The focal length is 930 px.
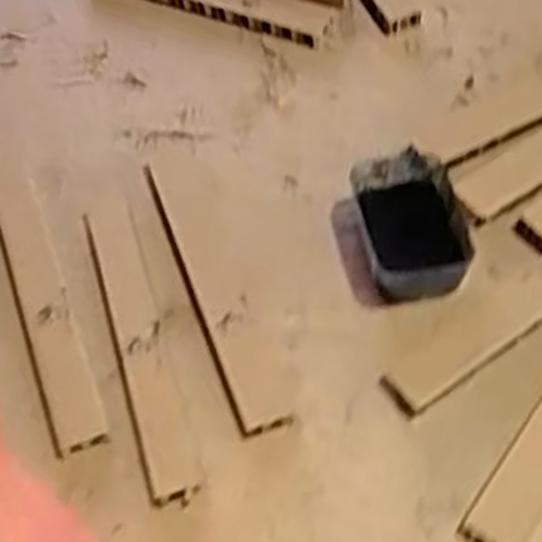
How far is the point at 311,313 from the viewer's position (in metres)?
0.554

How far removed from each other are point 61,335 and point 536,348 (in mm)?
267

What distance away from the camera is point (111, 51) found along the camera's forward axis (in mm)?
658

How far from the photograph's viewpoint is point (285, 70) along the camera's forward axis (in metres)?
0.651

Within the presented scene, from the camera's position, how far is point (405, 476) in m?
0.510

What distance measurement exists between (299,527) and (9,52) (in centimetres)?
39.1

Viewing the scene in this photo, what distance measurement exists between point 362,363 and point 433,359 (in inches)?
1.54

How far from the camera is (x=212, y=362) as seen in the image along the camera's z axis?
534mm

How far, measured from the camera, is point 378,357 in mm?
540

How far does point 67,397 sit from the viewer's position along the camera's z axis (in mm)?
522

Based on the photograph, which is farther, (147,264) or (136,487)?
(147,264)

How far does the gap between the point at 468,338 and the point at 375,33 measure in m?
0.243

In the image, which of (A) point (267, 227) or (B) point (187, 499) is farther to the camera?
(A) point (267, 227)

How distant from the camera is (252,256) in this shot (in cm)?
57.2

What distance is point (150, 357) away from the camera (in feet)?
1.743

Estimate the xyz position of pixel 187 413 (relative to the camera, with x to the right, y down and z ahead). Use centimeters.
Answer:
(-4.6, 7.6, 51.9)

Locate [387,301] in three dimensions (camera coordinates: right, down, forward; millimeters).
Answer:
(68, 17, 561)

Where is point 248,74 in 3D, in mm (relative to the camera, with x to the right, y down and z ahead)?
(-16, -139, 649)

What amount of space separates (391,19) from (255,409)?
1.001 feet

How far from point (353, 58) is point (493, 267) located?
0.188 metres
